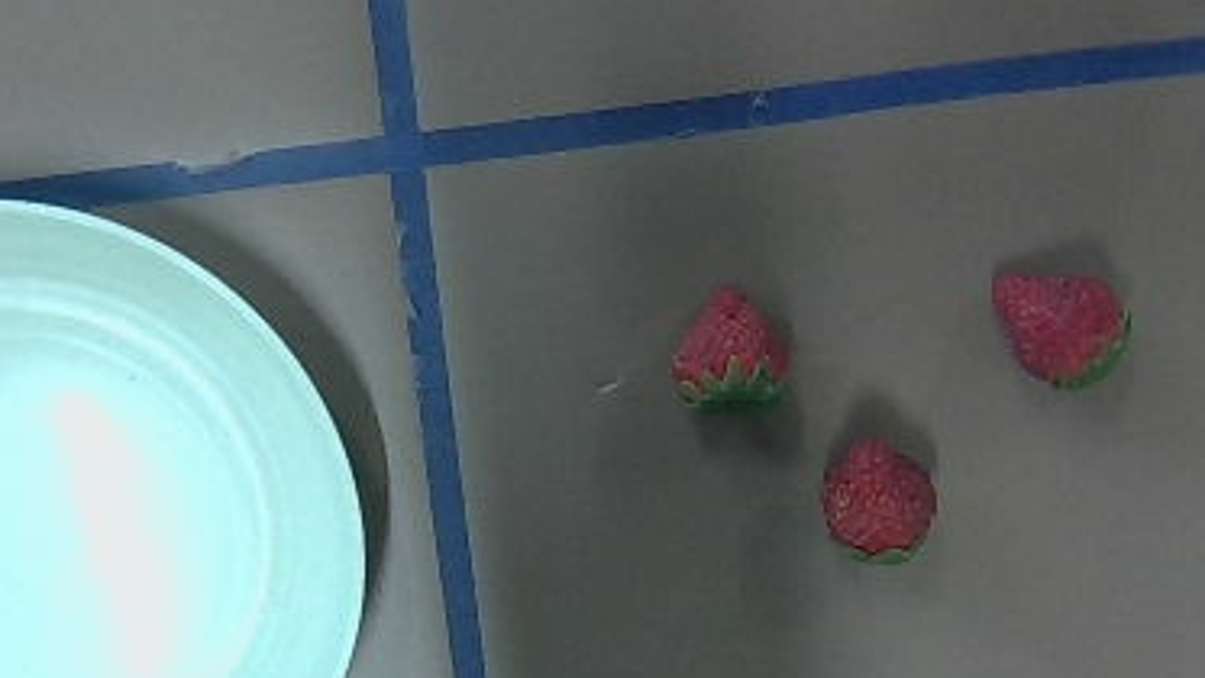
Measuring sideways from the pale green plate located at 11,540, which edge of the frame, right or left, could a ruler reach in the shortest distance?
left
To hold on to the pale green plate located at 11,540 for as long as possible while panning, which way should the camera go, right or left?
left
